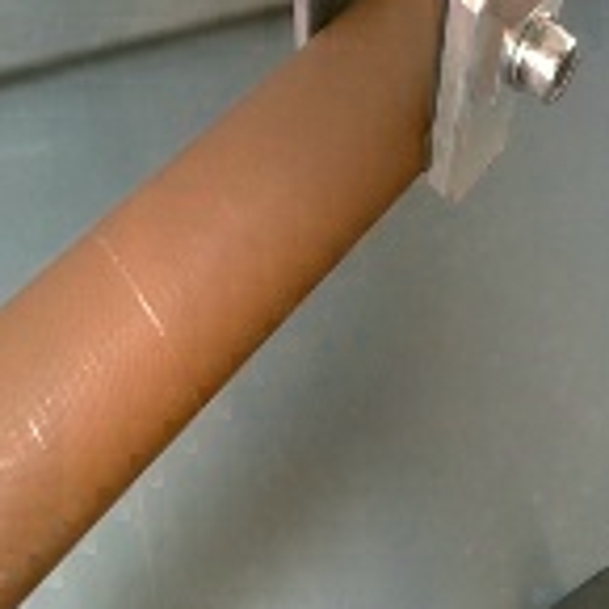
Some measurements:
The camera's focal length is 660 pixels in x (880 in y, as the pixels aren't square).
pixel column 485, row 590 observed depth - 0.19 m
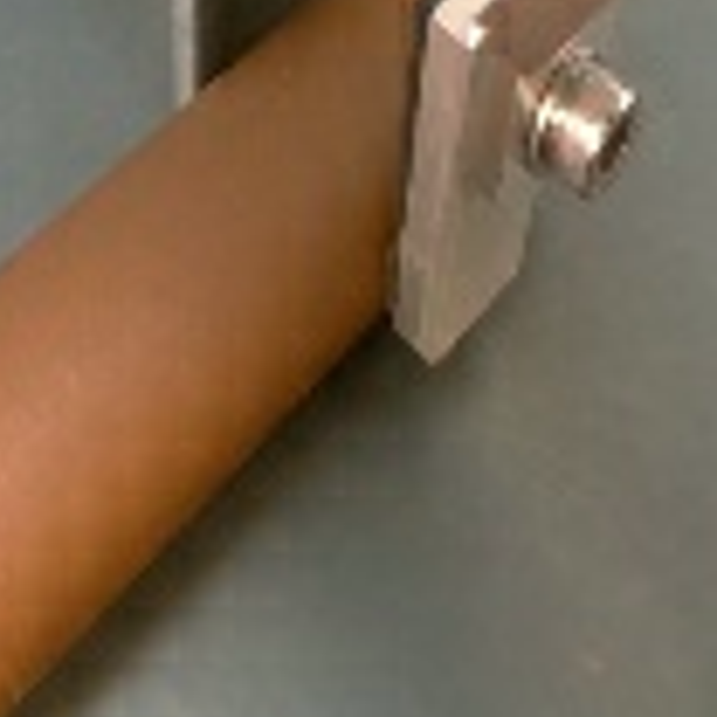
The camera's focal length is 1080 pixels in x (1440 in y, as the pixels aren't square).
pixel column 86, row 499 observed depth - 0.12 m
